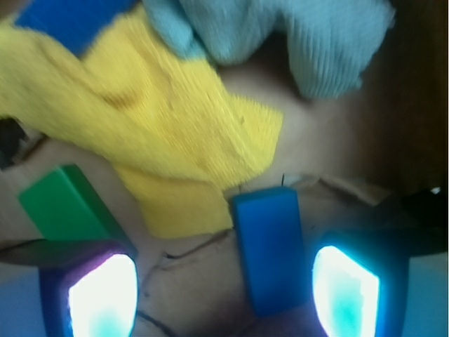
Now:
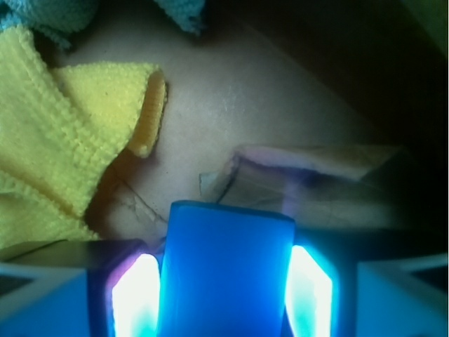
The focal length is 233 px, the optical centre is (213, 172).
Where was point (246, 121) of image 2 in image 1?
[315, 150]
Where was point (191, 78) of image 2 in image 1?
[291, 117]
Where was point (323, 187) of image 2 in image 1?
[345, 194]
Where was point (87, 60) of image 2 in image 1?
[227, 86]
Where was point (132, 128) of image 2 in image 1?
[273, 151]
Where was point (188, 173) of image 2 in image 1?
[277, 172]
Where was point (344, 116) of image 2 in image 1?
[364, 159]
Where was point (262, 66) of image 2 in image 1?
[331, 121]
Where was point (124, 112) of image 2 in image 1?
[268, 141]
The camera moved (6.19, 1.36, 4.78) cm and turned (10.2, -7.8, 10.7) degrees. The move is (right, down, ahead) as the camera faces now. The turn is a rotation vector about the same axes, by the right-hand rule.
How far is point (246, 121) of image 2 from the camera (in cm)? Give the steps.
In image 1: (315, 150)
Lens distortion: small
Without the rotation = (315, 150) rotated by (-10.2, 7.8, -10.7) degrees = (352, 168)
Disparity in x = 352 - 246 = 106 px
Pixels from centre = 352 - 213 = 139 px
Depth = (focal length · move right - pixels from centre · move ahead) / disparity = (233 · 6.19 - 139 · 4.78) / 106 = (1442.27 - 664.42) / 106 = 777.85 / 106 = 7.3 cm
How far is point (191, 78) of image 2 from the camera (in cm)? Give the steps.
In image 1: (291, 117)
Lens distortion: small
Without the rotation = (291, 117) rotated by (-10.2, 7.8, -10.7) degrees = (317, 141)
Disparity in x = 317 - 191 = 126 px
Pixels from centre = 317 - 213 = 104 px
Depth = (focal length · move right - pixels from centre · move ahead) / disparity = (233 · 6.19 - 104 · 4.78) / 126 = (1442.27 - 497.12) / 126 = 945.15 / 126 = 7.5 cm
